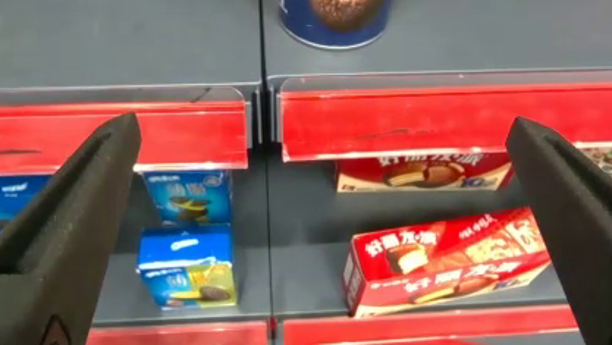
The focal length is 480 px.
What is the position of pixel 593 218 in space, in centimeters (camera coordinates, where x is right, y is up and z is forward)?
(5.4, -0.8, 9.2)

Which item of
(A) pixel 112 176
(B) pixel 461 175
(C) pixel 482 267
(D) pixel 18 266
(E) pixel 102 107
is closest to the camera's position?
(D) pixel 18 266

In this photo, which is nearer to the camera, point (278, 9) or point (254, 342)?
point (278, 9)

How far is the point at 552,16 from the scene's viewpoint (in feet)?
0.994

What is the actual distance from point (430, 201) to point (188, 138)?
1.590 feet

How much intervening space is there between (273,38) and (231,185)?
33.6 centimetres

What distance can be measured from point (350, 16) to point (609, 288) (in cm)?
21.7

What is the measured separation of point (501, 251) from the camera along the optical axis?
0.539 meters

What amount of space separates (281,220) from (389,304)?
18.3 cm

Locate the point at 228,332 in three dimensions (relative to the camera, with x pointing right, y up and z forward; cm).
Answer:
(-9.6, -19.4, 59.3)

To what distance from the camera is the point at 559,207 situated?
0.104m

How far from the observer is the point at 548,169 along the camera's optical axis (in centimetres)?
10.9

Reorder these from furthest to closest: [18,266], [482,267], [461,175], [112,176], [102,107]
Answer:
[461,175], [482,267], [102,107], [112,176], [18,266]

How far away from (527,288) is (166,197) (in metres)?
0.466

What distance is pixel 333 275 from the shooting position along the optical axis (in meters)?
0.627

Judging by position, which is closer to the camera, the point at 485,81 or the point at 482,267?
the point at 485,81

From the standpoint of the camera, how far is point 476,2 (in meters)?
0.311

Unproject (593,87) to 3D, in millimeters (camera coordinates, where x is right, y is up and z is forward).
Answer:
(165, 49, 276)

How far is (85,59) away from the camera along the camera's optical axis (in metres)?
0.270

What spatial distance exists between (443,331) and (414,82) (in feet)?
1.413

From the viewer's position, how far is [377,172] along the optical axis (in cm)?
66.3

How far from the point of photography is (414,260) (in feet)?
1.735

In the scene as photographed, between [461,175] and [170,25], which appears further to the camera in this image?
[461,175]
